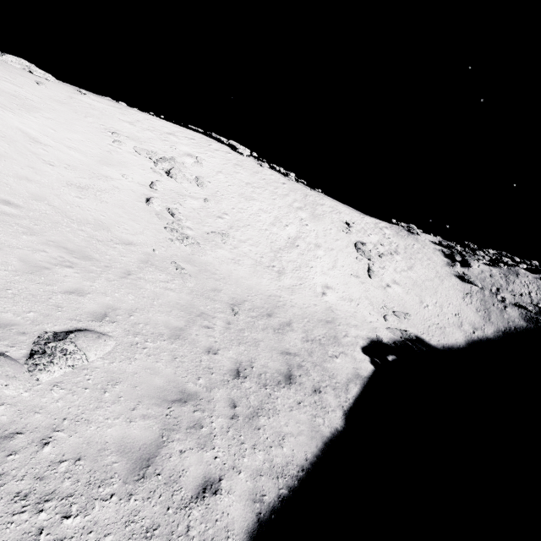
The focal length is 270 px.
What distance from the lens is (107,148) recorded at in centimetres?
1712

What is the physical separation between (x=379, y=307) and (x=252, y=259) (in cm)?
1132

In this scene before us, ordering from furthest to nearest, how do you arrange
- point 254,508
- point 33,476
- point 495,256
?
1. point 495,256
2. point 254,508
3. point 33,476

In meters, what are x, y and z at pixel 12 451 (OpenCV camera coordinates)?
(-3.51, 2.46, 3.68)

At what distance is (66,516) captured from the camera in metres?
3.38

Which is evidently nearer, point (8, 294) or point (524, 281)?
point (8, 294)

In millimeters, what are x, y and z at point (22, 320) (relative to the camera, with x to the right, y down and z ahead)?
(-5249, 1064, 5723)

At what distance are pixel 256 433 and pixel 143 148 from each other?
814 inches

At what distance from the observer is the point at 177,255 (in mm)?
13008

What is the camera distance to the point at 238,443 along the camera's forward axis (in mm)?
5914

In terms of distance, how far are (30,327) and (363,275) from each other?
78.2 ft

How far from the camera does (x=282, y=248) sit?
22.1 meters

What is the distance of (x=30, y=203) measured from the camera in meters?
9.58

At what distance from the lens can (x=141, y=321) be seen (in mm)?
7980

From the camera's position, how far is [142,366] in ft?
21.2

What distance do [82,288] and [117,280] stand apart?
1386 millimetres

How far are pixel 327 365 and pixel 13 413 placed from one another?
34.3 feet

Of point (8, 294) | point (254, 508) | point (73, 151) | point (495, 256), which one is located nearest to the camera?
point (254, 508)

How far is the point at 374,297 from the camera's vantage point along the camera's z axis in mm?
22734

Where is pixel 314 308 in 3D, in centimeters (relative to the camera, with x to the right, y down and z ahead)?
(277, 235, 1689)

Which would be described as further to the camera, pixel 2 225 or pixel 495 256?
pixel 495 256

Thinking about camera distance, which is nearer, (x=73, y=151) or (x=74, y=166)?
(x=74, y=166)

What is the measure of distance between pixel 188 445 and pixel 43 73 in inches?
1098
